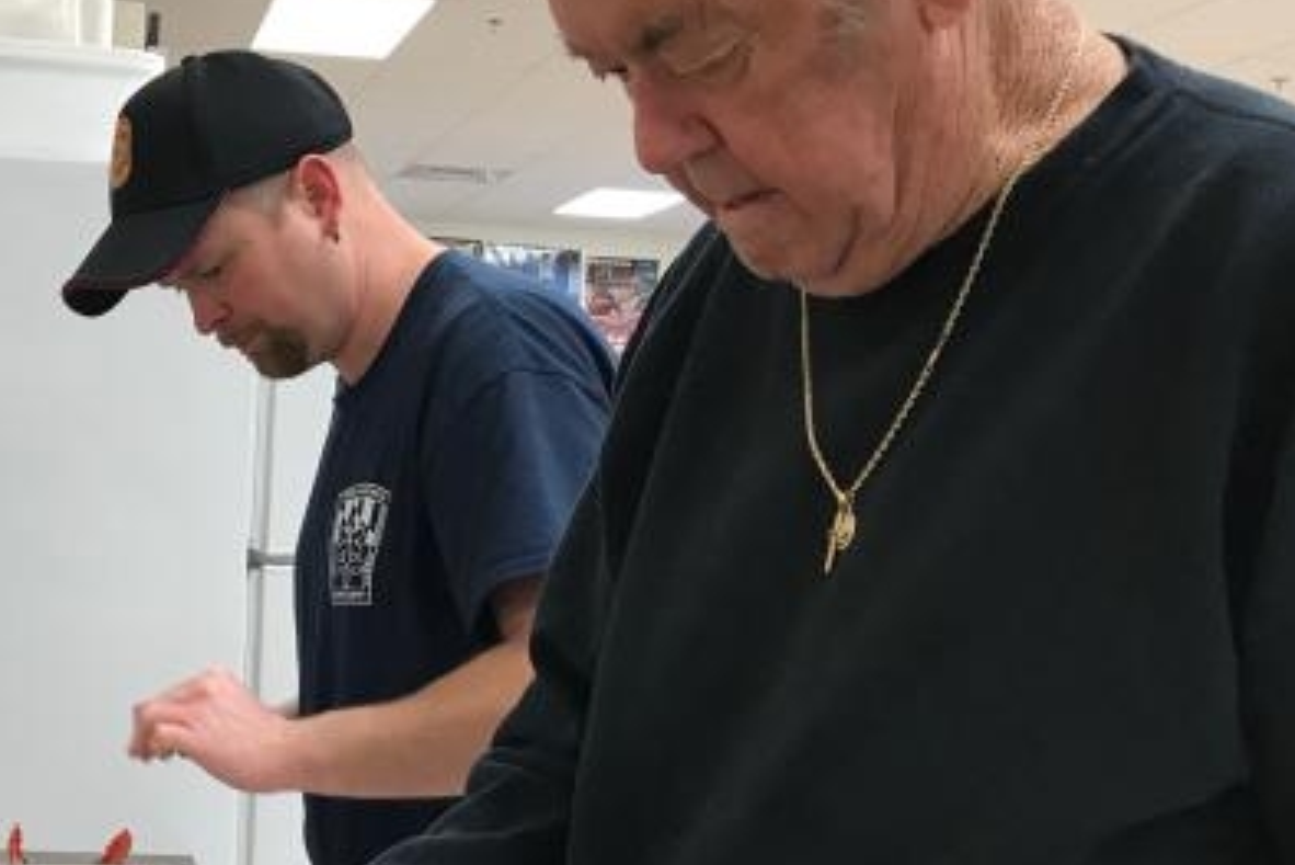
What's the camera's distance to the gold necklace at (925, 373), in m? 1.29 metres.
